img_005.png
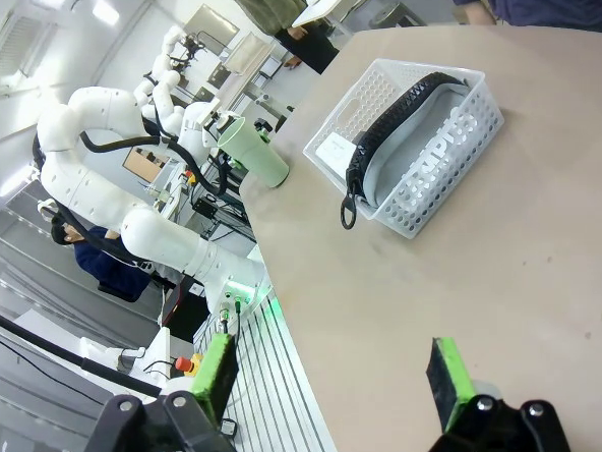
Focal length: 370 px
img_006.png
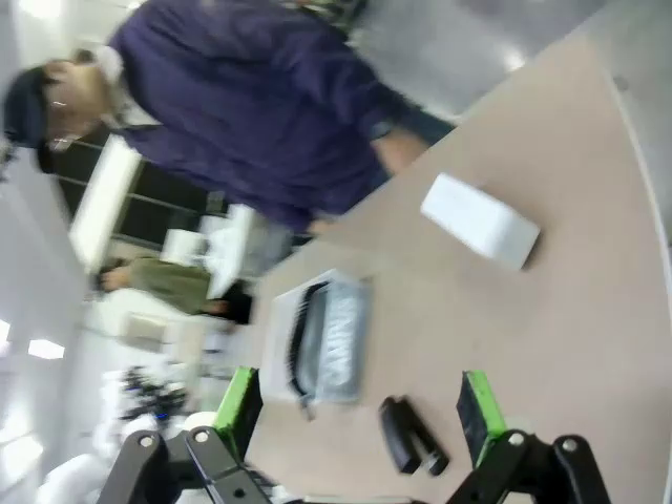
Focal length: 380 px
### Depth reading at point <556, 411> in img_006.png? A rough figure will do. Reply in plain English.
The camera is 30 cm from point <556, 411> in img_006.png.

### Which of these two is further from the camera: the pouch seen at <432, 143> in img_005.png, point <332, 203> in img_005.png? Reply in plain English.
Probably point <332, 203> in img_005.png.

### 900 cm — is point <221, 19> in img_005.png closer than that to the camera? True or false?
True

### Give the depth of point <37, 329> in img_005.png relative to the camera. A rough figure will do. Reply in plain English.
Somewhere near 101 cm.

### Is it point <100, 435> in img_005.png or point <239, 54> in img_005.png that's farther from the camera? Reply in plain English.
That's point <239, 54> in img_005.png.

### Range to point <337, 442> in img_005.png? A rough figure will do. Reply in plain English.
38 cm or so.

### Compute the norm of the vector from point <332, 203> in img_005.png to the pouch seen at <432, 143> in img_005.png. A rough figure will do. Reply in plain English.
Looks like 34 cm.

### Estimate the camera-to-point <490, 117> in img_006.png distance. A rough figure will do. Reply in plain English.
Point <490, 117> in img_006.png sits about 47 cm away.

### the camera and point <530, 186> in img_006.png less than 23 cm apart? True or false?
False

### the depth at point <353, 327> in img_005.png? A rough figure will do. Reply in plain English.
Looks like 47 cm.

